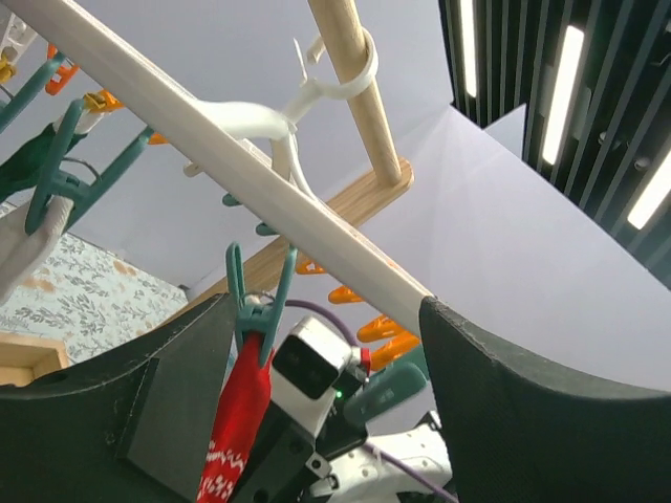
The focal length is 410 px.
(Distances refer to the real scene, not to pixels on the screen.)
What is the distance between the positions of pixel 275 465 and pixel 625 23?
2645 mm

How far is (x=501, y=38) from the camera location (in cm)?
279.6

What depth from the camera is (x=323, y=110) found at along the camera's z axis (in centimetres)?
100.3

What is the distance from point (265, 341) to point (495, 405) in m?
0.136

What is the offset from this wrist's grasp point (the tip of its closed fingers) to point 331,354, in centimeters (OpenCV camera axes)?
(0.4, 4.4, 10.9)

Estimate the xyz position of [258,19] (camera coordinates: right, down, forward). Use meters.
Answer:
(-0.131, -0.449, 0.775)

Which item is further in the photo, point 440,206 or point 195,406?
point 440,206

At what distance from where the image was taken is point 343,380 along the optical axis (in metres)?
0.267

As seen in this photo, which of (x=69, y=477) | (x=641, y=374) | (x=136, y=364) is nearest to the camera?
(x=69, y=477)

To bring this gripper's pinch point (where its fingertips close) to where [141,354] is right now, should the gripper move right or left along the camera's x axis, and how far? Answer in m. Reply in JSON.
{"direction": "left", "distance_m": 0.040}

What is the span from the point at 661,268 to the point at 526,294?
2.364m

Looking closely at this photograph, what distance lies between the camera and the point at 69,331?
0.693 meters

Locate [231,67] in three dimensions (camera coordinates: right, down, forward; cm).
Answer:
(-19.2, -37.5, 81.7)

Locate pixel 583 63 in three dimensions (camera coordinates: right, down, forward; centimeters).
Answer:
(146.1, -109.5, 231.5)

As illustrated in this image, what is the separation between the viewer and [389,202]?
493 mm

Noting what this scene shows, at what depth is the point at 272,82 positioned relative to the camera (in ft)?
2.903

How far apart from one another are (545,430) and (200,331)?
0.278ft

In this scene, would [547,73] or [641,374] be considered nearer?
[641,374]

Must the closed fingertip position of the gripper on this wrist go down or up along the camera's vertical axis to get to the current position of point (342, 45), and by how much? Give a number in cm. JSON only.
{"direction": "up", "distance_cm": 16.3}

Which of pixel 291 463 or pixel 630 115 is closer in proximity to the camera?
pixel 291 463

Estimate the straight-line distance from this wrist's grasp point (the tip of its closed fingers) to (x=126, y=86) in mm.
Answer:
122

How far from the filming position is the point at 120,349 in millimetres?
94

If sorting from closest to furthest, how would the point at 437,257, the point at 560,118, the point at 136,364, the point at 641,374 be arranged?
the point at 136,364
the point at 641,374
the point at 437,257
the point at 560,118

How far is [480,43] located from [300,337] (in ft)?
11.114

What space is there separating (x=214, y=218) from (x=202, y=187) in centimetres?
11.7

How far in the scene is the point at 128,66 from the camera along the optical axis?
0.168 m

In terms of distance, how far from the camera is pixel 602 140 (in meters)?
2.517
